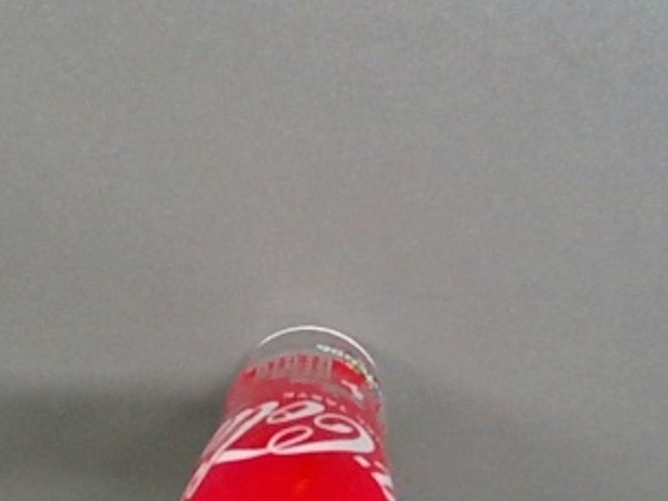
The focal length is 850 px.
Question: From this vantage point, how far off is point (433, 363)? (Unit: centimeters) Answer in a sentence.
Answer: Measured from the camera, point (433, 363) is 29.6 centimeters away.

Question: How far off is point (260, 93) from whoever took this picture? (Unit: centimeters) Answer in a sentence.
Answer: In this image, the depth of point (260, 93) is roughly 28.4 centimeters.

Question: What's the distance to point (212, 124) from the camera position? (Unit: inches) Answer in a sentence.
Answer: From the viewpoint of this photo, point (212, 124) is 11.2 inches away.

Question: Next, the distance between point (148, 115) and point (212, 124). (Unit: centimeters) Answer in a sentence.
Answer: A string stretched from point (148, 115) to point (212, 124) would measure 2.1 centimeters.

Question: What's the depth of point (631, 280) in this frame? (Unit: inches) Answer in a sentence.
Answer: Point (631, 280) lies at roughly 11.5 inches from the camera.

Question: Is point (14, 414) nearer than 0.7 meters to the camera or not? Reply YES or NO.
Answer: YES

